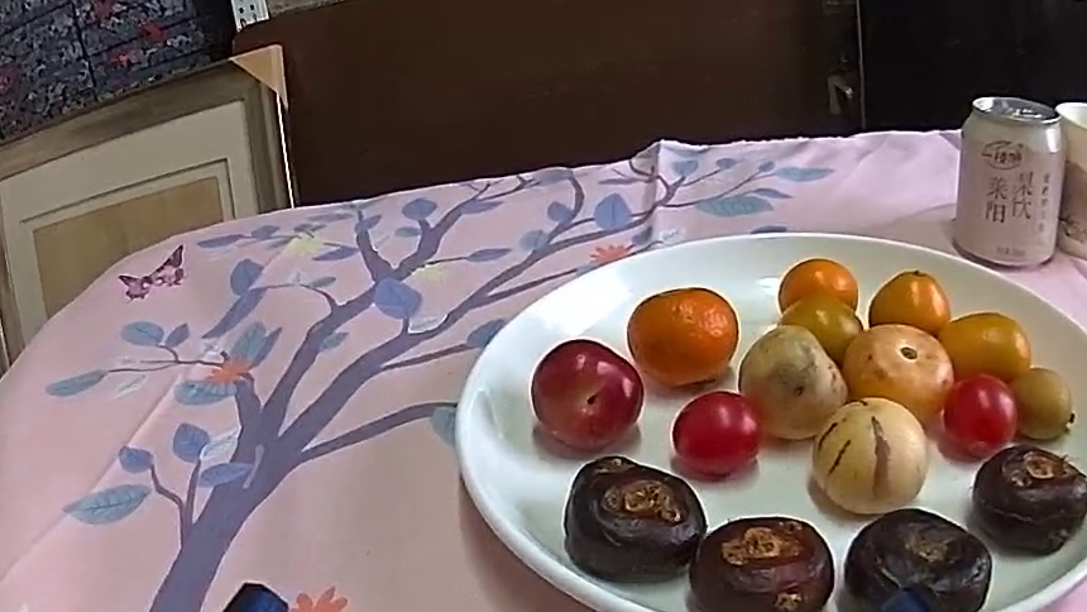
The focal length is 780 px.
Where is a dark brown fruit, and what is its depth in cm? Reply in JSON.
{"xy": [760, 575], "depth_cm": 20.4}
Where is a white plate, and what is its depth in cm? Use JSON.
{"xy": [515, 472], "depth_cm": 27.6}
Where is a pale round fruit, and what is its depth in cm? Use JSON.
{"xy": [872, 455], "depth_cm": 23.5}
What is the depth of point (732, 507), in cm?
26.3
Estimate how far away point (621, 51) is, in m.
1.07
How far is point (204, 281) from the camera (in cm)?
50.3
